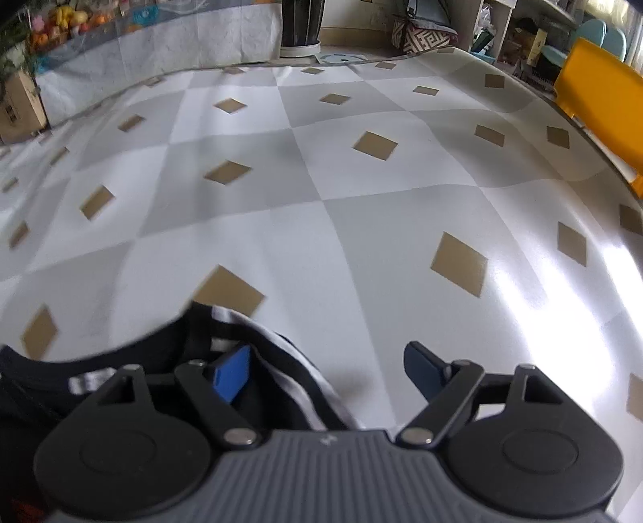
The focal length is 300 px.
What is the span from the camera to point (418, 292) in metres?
0.198

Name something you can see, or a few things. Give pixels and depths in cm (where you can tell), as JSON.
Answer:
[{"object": "yellow plastic chair", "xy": [598, 105]}, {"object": "patterned basket", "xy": [422, 34], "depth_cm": 111.0}, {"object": "shirt", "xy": [168, 354], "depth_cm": 15.6}]

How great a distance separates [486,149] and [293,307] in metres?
0.319

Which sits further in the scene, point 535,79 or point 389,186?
point 535,79

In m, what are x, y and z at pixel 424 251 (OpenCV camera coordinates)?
(0.073, -0.021, 0.219)

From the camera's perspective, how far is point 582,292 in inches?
8.44

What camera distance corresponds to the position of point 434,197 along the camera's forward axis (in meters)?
0.262

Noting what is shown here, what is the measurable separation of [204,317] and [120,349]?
0.213 ft

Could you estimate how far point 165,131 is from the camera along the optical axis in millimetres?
354

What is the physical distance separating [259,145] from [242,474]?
0.369 m

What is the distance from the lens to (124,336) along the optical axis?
6.47 inches

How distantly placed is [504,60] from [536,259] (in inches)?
85.23

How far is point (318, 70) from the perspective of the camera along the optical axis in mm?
552

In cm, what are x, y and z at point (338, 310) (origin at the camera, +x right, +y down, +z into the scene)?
(0.7, 2.0, 18.7)

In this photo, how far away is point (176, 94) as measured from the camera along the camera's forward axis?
1.378 feet

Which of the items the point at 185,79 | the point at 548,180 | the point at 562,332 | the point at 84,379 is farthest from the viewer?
the point at 185,79

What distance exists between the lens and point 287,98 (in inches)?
17.48

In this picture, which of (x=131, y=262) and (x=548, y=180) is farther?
(x=548, y=180)
